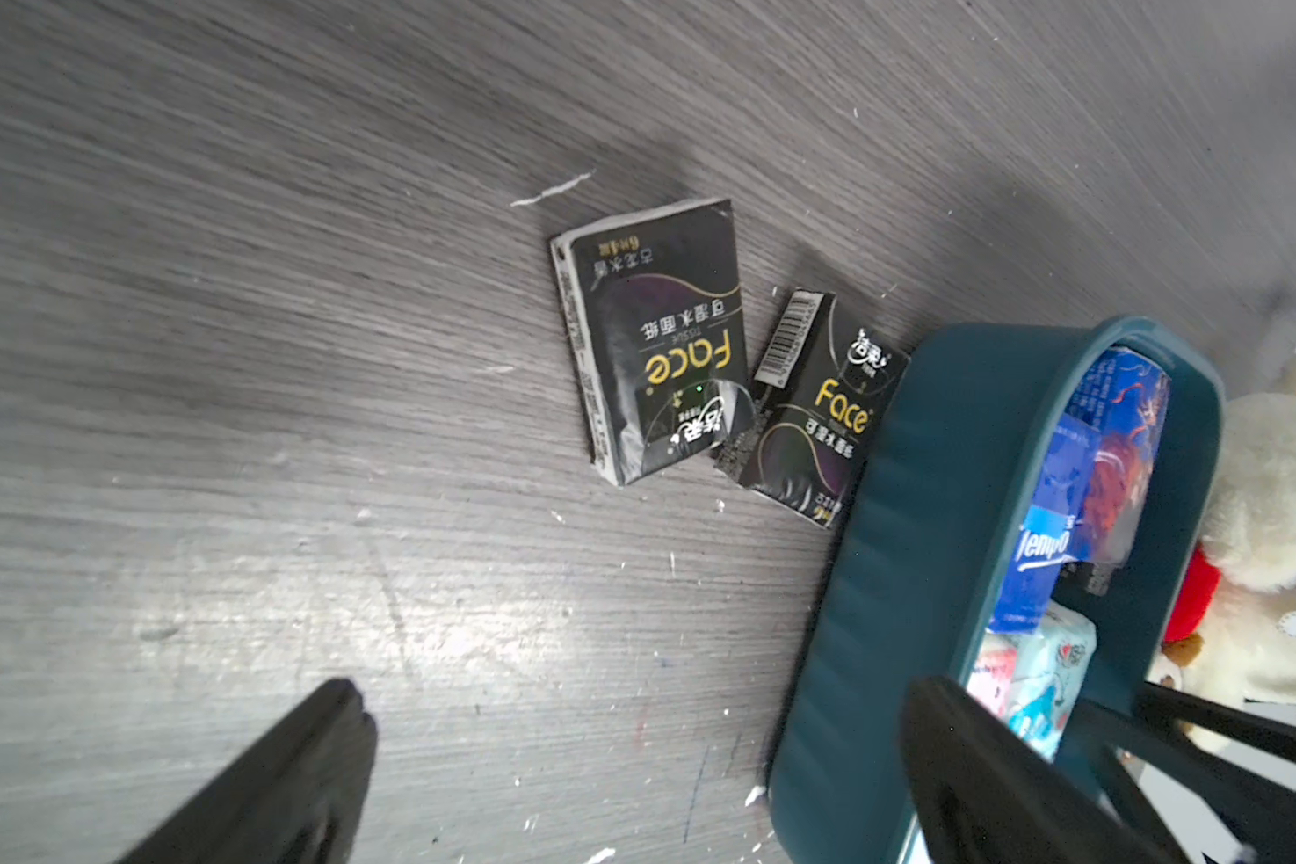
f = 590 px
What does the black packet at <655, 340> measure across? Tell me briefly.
Looks like 47 millimeters.
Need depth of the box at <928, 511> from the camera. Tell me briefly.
Roughly 199 millimeters from the viewpoint.
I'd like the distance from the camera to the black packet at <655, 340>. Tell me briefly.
Somewhere near 150 millimeters.
